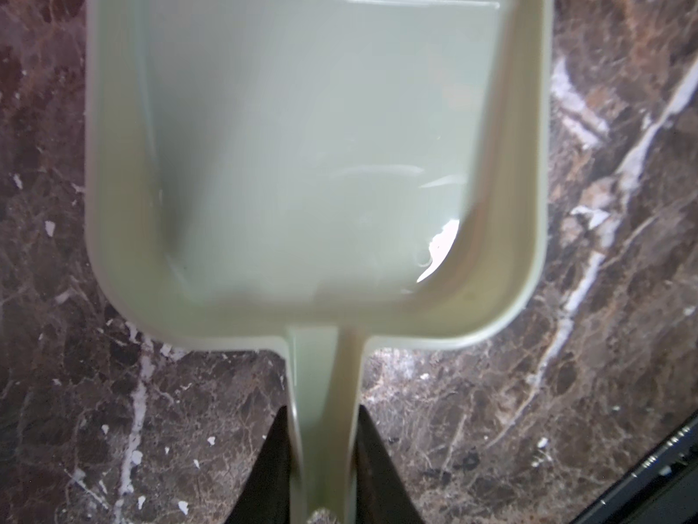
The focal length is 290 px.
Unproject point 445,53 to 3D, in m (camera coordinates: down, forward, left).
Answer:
(-0.064, 0.098, -0.031)

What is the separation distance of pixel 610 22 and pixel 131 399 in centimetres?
23.6

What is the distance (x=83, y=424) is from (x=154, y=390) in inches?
1.75

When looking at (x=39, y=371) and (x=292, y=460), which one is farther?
(x=39, y=371)

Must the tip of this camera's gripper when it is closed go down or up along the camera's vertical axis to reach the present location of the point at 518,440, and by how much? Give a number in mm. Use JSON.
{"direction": "down", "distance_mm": 29}

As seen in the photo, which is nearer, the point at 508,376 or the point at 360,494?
the point at 360,494

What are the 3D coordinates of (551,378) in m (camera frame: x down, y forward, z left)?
(0.047, 0.139, -0.087)

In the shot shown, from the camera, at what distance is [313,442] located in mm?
75

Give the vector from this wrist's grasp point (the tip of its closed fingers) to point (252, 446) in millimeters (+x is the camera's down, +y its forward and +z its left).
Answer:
(36, 48, 38)

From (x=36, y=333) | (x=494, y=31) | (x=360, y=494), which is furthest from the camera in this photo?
(x=36, y=333)

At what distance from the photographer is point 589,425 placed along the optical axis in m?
0.15

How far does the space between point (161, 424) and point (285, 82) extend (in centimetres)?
15.4

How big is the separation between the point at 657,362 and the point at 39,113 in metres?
0.27

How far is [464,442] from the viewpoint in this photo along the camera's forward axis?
0.480 ft

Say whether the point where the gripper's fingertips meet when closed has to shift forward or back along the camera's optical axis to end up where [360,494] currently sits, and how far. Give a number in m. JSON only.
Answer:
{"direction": "back", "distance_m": 0.022}

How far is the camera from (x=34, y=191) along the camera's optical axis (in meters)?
0.11

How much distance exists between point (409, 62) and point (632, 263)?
114 mm

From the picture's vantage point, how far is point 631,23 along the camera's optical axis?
0.10 metres

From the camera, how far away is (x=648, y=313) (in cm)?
13.2

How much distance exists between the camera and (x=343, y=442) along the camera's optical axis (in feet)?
0.25

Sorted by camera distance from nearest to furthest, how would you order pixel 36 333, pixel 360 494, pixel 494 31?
pixel 360 494
pixel 494 31
pixel 36 333

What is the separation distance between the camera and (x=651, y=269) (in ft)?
0.42

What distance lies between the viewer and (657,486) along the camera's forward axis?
156 mm

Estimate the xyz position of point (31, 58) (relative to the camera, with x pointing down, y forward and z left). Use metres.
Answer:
(-0.070, 0.096, 0.118)

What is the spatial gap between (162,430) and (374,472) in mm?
125

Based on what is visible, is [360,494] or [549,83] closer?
[360,494]

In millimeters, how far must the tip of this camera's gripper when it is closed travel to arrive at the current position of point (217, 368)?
63
